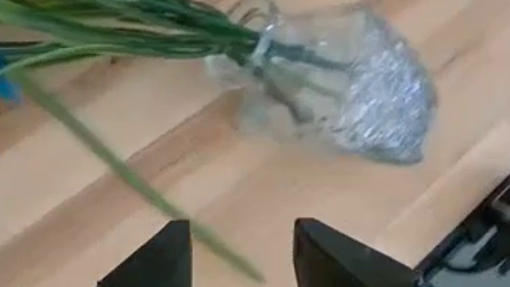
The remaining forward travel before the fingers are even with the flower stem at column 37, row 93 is 134 mm.
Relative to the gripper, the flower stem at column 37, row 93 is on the left.
